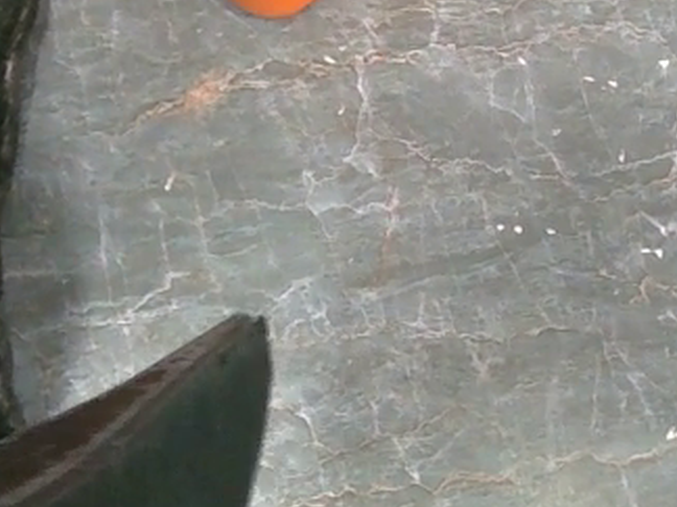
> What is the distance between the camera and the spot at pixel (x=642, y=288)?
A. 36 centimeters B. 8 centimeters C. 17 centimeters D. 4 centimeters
A.
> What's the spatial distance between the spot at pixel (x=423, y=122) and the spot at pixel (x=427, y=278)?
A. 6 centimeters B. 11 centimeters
A.
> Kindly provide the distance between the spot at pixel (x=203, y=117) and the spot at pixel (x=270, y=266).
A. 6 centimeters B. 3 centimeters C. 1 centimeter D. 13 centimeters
A.
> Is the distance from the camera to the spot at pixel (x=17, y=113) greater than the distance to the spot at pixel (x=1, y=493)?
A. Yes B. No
A.
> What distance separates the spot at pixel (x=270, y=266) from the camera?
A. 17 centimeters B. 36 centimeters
B.
